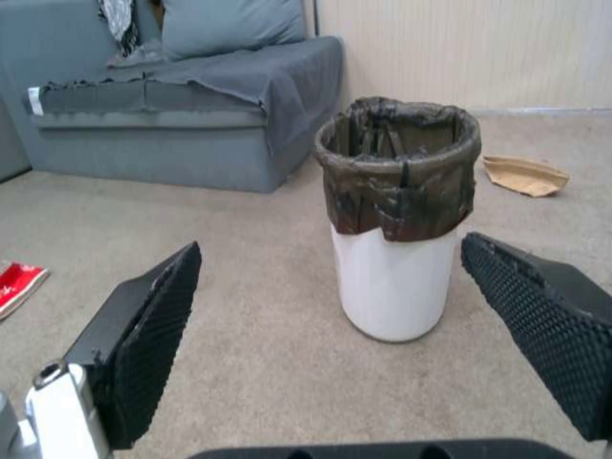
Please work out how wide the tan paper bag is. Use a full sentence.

The physical width of the tan paper bag comes out to 0.090 m.

